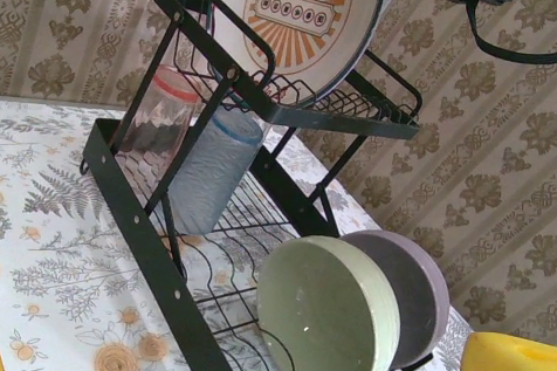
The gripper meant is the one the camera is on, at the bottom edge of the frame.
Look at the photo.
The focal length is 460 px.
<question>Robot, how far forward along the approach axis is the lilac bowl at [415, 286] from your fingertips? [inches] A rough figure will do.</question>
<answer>The fingertips would draw even with the lilac bowl at [415, 286] after a forward move of 12 in.</answer>
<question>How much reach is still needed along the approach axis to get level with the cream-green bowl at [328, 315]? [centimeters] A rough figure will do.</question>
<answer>Measured along the approach axis, the fingertips are short of the cream-green bowl at [328, 315] by 30 cm.</answer>
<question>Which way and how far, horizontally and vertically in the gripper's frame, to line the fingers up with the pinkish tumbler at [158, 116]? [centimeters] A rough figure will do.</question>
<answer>To line the gripper up with the pinkish tumbler at [158, 116] in its own frame, it should move 7 cm to the left and 7 cm down.</answer>
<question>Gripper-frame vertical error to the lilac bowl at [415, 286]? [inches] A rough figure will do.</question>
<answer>The up/down move of the end effector in its own frame that lines it up with the lilac bowl at [415, 286] is 8 in down.</answer>
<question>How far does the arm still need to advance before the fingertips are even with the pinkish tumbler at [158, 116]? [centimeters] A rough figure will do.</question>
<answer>Ignoring sideways offset, the pinkish tumbler at [158, 116] is ahead of the fingertips along the approach axis by 42 cm.</answer>
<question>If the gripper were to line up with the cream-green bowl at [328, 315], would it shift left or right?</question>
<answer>To grasp the cream-green bowl at [328, 315], the jaws have to slide right.</answer>
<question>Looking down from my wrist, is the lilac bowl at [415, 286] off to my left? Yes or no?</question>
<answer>No.</answer>
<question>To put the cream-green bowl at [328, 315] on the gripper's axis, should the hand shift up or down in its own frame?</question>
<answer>For pointing at the cream-green bowl at [328, 315], the required vertical shift in the gripper's frame is down.</answer>
